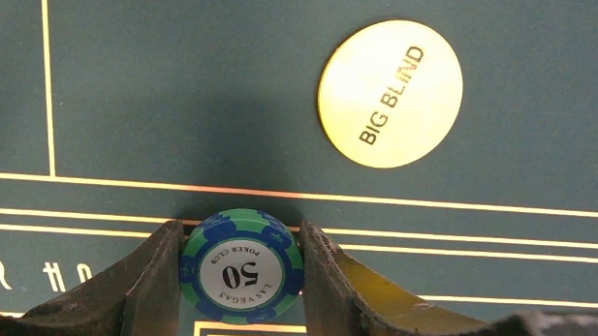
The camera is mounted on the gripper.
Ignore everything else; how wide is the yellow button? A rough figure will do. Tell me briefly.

Something like 48 millimeters.

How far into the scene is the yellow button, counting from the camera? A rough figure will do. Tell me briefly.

About 137 millimeters.

